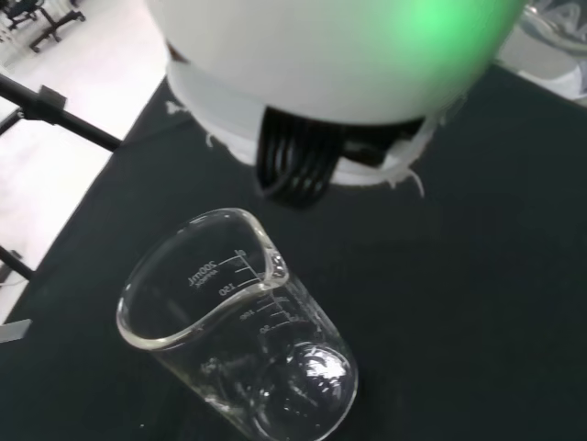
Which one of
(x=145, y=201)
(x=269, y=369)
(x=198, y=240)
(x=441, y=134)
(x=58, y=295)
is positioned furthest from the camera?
(x=145, y=201)

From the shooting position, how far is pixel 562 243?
26.3 centimetres

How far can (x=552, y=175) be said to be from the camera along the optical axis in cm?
29.5

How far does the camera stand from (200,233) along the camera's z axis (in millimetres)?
243

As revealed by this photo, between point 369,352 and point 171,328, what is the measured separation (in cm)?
9.5

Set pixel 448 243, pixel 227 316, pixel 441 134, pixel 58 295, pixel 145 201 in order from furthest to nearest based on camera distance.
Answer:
pixel 145 201 > pixel 58 295 > pixel 441 134 > pixel 448 243 > pixel 227 316

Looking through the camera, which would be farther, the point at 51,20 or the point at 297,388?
the point at 51,20

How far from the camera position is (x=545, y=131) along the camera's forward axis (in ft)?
1.047

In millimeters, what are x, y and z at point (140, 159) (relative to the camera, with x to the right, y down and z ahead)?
(-158, -63, 570)

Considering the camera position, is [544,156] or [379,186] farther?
[379,186]

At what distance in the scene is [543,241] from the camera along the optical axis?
269 mm

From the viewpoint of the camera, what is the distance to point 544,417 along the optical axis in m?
0.214

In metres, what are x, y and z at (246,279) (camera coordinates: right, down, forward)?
(-0.024, 0.028, 0.266)

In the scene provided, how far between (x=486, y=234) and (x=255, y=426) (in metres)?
0.149

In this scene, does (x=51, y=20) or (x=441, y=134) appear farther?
(x=51, y=20)

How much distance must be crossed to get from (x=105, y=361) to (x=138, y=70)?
3.303 m

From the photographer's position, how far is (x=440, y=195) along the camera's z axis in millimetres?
325

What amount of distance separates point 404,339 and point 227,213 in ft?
0.347

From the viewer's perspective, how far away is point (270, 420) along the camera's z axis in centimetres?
23.4

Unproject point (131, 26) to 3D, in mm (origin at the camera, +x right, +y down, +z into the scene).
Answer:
(-1244, -1479, 4277)

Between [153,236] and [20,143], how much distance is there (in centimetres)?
379.5

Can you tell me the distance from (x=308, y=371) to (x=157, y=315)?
0.225ft

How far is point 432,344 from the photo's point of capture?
10.20 inches
